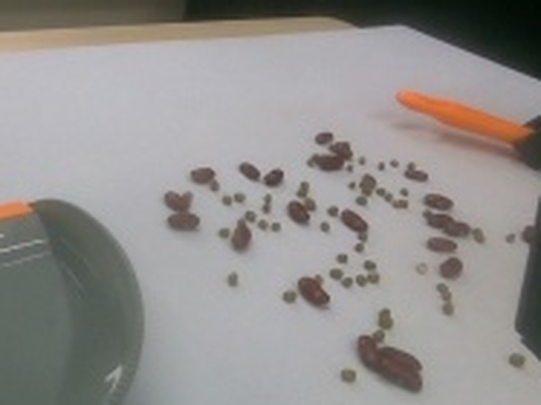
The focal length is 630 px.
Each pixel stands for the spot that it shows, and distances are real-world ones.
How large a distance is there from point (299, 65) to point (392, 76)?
8.6 centimetres

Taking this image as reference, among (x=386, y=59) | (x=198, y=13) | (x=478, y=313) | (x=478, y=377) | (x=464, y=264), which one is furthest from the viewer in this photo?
(x=198, y=13)

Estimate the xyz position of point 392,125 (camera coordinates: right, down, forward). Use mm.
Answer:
(83, -55, 461)

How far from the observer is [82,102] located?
38.0 cm

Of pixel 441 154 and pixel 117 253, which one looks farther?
pixel 441 154

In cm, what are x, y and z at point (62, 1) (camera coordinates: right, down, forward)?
(-55.5, -53.7, 159.4)

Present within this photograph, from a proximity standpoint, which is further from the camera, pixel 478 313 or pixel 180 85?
pixel 180 85

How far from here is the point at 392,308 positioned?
276 millimetres

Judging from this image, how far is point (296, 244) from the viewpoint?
0.984 feet

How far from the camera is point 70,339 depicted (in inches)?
8.30

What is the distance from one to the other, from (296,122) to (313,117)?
0.019m

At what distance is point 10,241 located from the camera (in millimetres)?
239

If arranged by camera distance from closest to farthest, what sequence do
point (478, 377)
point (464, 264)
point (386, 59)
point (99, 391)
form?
point (99, 391) → point (478, 377) → point (464, 264) → point (386, 59)

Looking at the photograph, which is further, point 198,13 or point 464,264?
point 198,13

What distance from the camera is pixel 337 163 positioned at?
1.248 ft

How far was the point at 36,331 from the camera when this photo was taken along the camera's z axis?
20.9cm

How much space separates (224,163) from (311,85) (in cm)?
17.4

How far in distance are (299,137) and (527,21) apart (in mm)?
722

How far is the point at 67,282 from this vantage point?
23.0 cm

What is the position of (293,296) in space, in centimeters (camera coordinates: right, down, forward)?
(0.8, 3.8, 26.2)

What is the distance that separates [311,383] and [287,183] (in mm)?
144

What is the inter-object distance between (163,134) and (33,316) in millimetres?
174

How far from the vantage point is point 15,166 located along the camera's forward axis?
299mm
